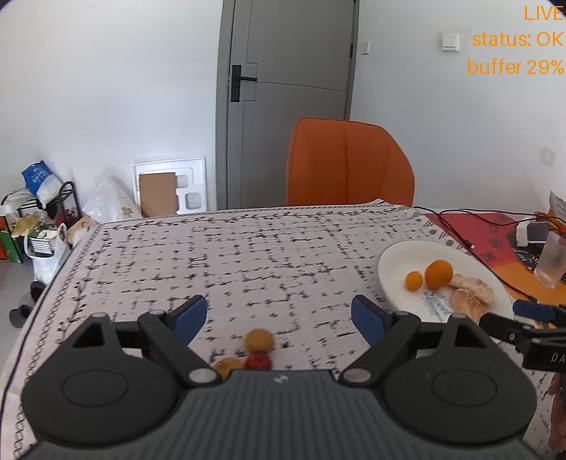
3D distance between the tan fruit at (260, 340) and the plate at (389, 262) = 0.199 metres
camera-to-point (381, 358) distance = 0.067 metres
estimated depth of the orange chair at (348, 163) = 0.816 metres
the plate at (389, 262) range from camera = 0.324 metres
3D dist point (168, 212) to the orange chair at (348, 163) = 1.210 metres
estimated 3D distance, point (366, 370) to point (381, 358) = 0.008 metres
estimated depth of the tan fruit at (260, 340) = 0.224 metres
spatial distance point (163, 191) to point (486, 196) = 1.688 metres
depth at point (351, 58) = 1.429 metres
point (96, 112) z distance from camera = 1.196 metres
